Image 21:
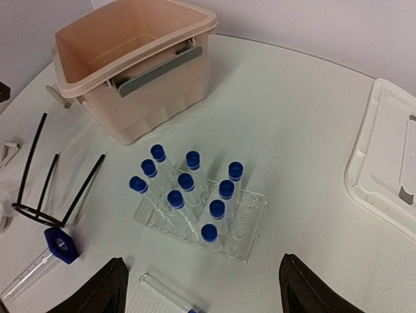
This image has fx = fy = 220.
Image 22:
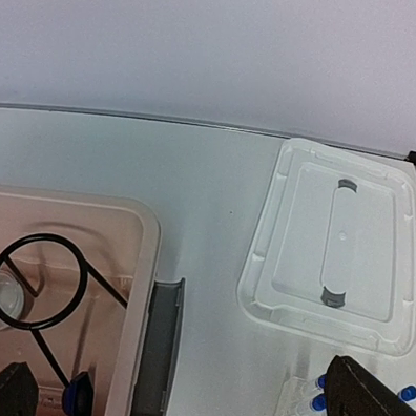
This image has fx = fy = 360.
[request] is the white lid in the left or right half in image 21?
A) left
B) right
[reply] B)
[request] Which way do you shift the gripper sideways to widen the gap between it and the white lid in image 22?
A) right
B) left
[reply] B)
